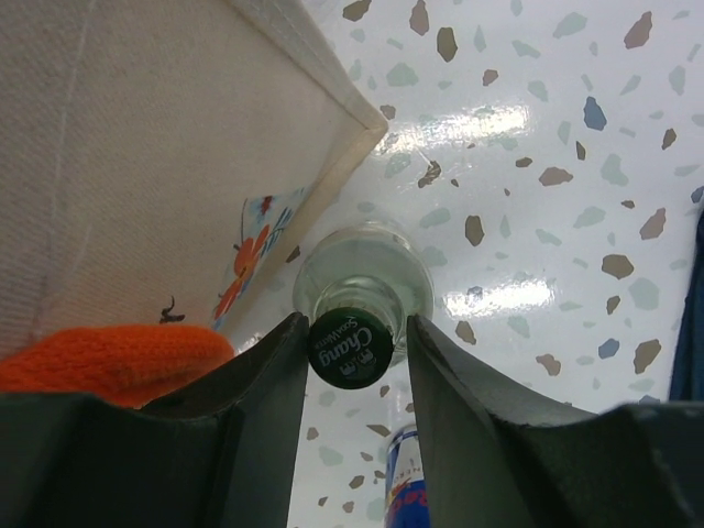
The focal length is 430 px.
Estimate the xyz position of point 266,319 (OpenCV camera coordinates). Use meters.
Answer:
(-0.068, 0.035, 0.312)

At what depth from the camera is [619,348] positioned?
0.972 feet

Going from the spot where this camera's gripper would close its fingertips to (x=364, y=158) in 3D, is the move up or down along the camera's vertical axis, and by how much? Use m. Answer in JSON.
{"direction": "up", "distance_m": 0.092}

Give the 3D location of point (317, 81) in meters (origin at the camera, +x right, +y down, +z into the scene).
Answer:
(-0.016, -0.069, 0.158)

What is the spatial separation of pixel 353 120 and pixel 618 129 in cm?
16.9

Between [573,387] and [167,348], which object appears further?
[573,387]

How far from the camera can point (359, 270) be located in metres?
0.167

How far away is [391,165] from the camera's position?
0.287 metres

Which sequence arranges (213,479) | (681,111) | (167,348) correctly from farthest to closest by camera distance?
(681,111) > (167,348) > (213,479)

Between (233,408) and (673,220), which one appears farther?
(673,220)

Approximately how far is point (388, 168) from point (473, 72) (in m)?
0.080

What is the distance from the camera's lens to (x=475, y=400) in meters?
0.075

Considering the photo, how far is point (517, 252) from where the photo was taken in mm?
291

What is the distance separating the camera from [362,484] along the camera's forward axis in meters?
0.329

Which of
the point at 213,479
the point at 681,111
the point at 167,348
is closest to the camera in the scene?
the point at 213,479

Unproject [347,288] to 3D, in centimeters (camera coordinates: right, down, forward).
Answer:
(-0.5, 0.6, 15.3)

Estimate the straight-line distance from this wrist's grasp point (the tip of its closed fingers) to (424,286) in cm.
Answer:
4.3

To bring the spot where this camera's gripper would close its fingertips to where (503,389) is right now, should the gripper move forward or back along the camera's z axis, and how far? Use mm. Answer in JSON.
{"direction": "back", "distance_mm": 67}

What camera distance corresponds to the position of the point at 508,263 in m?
0.292

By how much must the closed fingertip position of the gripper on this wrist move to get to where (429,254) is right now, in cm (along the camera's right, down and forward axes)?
(4.8, -2.9, 14.6)

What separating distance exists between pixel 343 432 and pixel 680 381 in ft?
0.780

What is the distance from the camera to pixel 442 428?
0.276 ft

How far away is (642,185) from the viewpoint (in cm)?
27.7

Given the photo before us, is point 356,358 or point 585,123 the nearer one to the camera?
point 356,358

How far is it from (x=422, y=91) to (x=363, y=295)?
0.607ft

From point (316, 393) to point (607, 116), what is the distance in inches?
10.69

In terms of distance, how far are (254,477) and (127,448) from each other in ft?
0.128
